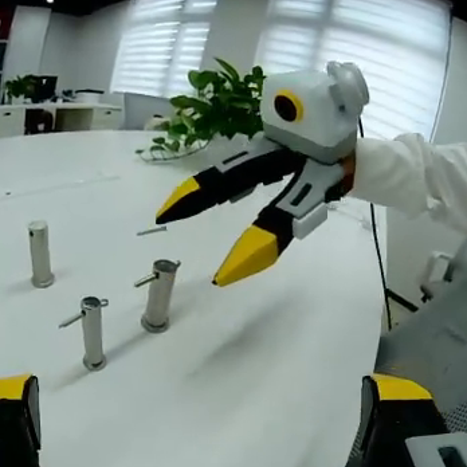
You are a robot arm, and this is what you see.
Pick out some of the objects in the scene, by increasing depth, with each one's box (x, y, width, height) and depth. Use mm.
- metal cylinder: [82, 297, 27, 73], 195 mm
- metal cylinder: [141, 259, 39, 74], 244 mm
- metal cylinder: [28, 220, 26, 69], 255 mm
- green potted plant: [137, 58, 127, 103], 739 mm

